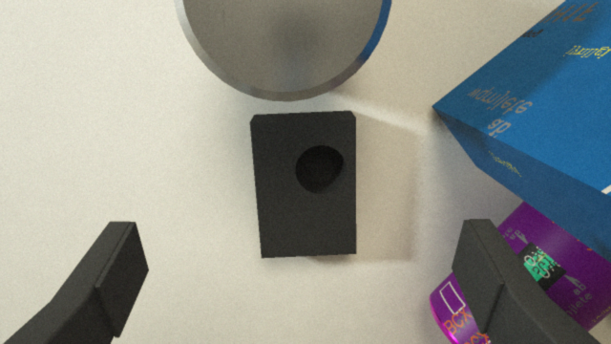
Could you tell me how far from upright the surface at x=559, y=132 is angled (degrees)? approx. 0°
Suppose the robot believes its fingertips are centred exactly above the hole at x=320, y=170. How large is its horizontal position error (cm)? approx. 2 centimetres
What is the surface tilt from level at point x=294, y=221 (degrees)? approx. 0°
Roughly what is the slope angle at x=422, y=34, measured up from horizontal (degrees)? approx. 0°
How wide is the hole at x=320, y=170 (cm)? approx. 3 centimetres
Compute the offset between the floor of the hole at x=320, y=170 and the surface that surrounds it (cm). approx. 2 centimetres
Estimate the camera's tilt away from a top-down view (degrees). approx. 18°
